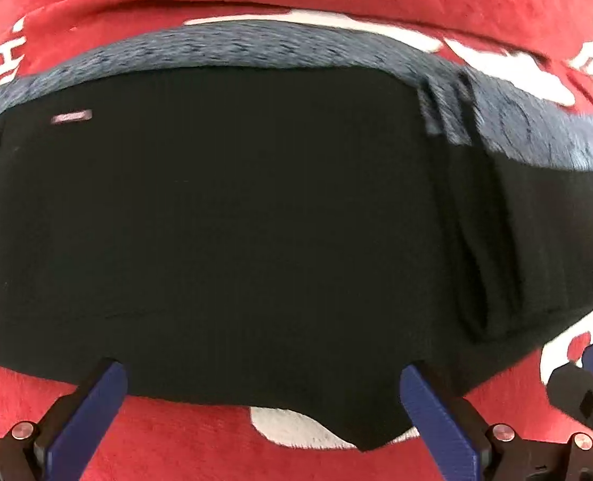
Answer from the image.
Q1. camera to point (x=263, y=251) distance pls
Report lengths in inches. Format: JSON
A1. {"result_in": 6.3}

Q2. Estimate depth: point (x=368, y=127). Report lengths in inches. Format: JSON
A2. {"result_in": 7.0}

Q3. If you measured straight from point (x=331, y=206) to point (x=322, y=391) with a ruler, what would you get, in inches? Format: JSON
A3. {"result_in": 3.7}

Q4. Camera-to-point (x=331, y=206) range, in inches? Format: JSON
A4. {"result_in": 6.6}

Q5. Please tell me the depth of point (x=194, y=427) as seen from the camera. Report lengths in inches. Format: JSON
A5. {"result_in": 5.8}

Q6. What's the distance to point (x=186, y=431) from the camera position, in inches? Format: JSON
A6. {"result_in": 5.8}

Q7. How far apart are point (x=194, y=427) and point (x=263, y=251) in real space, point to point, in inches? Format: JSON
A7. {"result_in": 4.0}

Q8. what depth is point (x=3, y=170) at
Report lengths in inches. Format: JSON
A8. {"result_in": 5.7}

